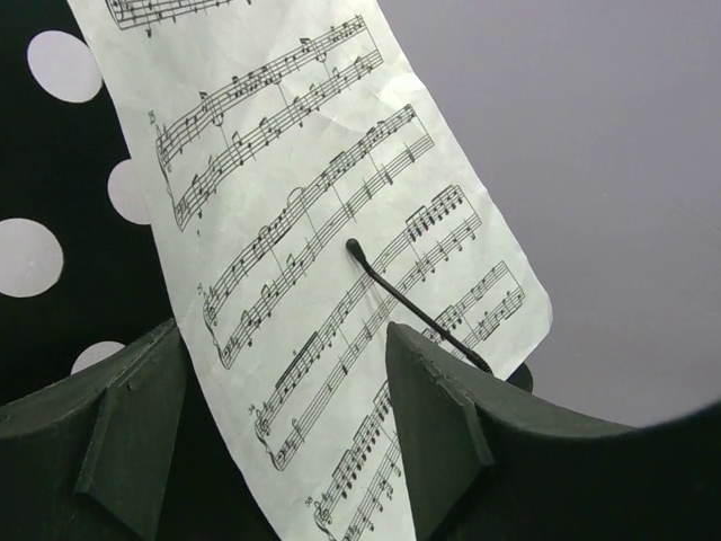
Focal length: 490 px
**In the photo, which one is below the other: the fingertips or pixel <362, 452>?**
pixel <362, 452>

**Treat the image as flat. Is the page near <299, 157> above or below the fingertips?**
above

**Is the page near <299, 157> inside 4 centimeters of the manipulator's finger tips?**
no

